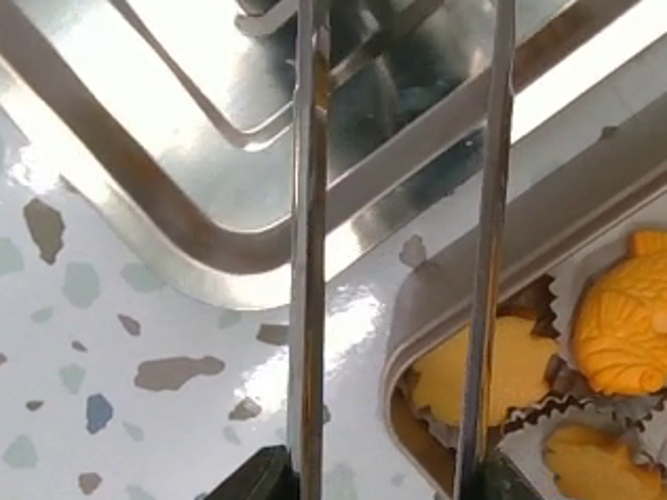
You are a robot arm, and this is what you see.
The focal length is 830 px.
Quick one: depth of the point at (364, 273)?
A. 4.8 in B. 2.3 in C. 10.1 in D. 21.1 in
C. 10.1 in
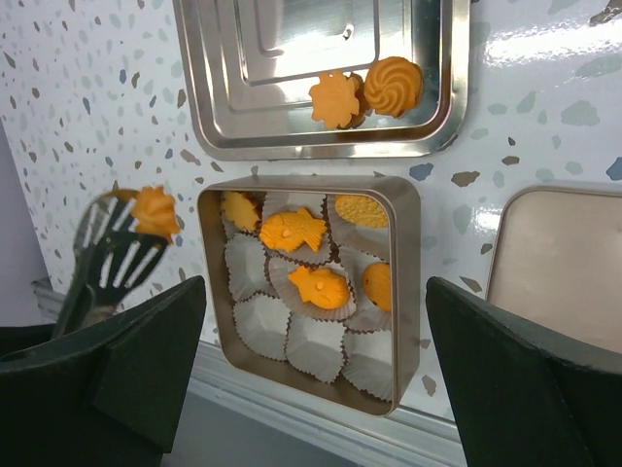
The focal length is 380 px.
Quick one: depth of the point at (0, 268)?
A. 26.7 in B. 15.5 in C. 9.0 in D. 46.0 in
A. 26.7 in
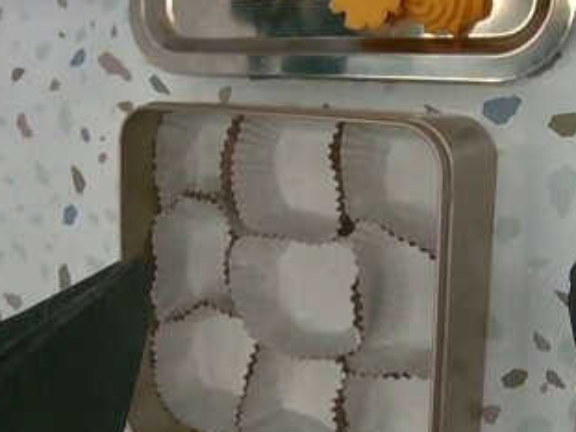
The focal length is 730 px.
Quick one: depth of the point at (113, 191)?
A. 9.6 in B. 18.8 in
B. 18.8 in
